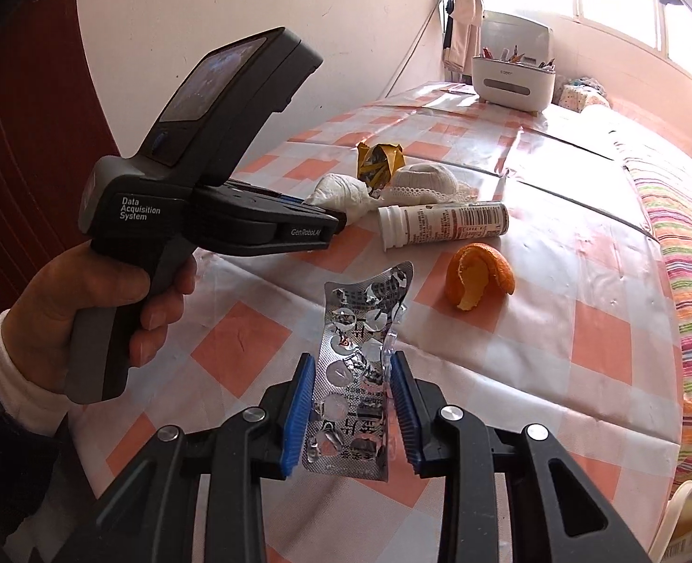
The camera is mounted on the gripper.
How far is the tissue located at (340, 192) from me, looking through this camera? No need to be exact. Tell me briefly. Maybe 0.22 metres.
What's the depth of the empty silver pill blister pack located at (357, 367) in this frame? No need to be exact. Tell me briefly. 0.12 metres or so.
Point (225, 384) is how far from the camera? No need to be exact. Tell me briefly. Looks like 0.16 metres.
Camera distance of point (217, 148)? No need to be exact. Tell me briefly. 0.09 metres, roughly.
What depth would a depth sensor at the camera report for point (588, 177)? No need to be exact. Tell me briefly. Somewhere near 0.28 metres.
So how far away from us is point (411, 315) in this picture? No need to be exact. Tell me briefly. Looks like 0.18 metres.
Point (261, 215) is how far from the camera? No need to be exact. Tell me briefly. It's 0.11 metres away.
